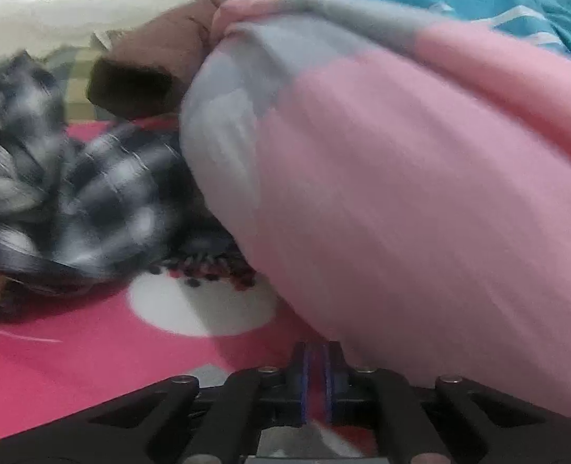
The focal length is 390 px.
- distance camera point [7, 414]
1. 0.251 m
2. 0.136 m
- 2.
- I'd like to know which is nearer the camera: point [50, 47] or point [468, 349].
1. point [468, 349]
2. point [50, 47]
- 1.
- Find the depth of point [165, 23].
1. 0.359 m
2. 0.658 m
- 1.
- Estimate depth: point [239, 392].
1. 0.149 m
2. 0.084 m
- 2.
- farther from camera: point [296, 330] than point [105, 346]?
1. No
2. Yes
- 2.
